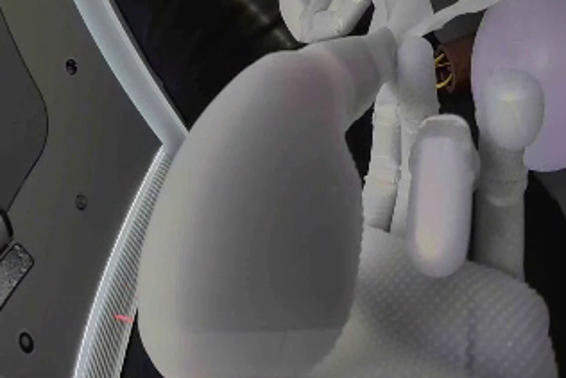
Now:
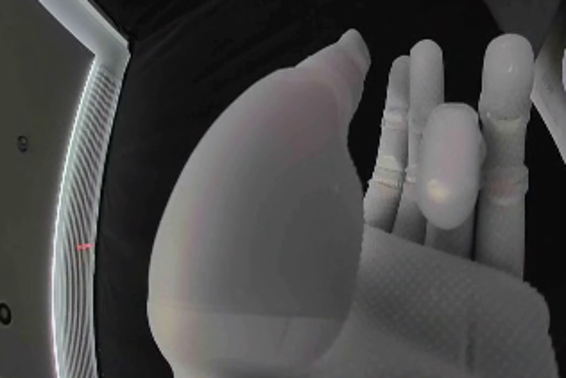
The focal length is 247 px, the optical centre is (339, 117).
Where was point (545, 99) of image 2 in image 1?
out of view
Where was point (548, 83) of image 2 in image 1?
out of view
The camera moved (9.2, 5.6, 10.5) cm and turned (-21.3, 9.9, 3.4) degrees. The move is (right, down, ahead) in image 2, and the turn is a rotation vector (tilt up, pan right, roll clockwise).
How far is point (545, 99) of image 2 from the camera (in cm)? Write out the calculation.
Same point in image 1: out of view, so can't triangulate
Estimated depth ≈ 22.5 cm
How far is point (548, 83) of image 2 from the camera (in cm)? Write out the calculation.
Same point in image 1: out of view, so can't triangulate
Estimated depth ≈ 21.2 cm
